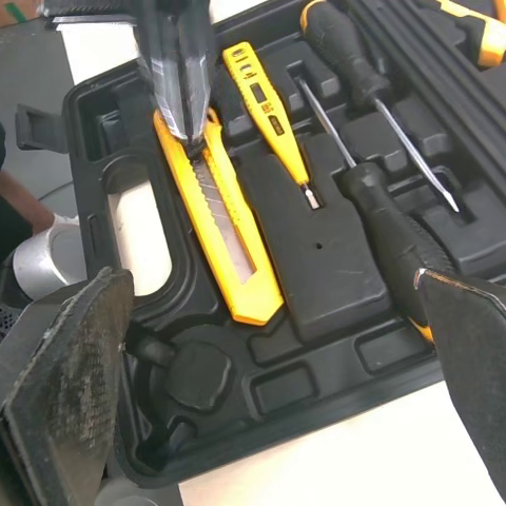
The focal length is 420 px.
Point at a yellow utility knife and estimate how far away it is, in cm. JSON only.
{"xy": [208, 185], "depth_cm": 20.5}
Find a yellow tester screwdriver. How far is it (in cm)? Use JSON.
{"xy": [261, 99], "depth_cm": 22.2}
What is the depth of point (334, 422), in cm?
14.4
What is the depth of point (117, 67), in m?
0.254
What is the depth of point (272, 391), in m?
0.163
